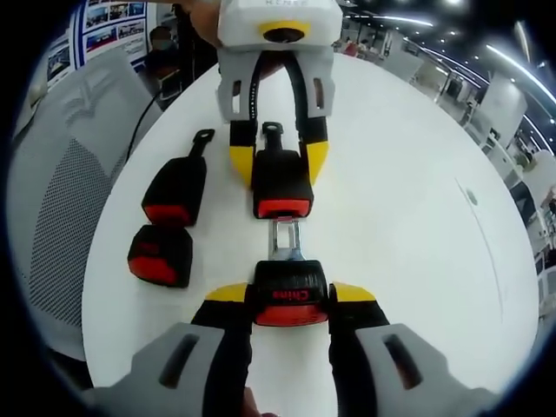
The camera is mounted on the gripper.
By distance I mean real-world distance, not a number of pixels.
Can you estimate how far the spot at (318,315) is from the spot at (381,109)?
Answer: 47.3 cm
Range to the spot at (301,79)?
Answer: 12.5 cm
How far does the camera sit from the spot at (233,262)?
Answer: 14.0 cm
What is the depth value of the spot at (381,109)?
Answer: 37.0 cm
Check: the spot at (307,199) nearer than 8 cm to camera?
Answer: No
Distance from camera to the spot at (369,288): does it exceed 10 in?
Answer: No
